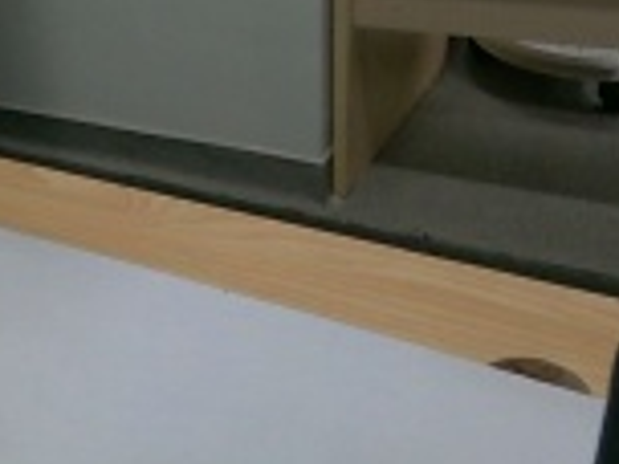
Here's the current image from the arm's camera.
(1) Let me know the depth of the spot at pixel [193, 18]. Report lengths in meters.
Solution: 1.552 meters
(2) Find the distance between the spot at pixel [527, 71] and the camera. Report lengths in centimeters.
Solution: 209.9 centimeters
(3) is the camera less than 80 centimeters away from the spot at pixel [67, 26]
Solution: no
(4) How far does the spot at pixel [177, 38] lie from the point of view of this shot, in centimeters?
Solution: 158.2 centimeters
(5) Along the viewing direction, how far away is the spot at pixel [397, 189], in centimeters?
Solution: 172.9 centimeters
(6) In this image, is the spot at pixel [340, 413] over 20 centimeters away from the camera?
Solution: yes
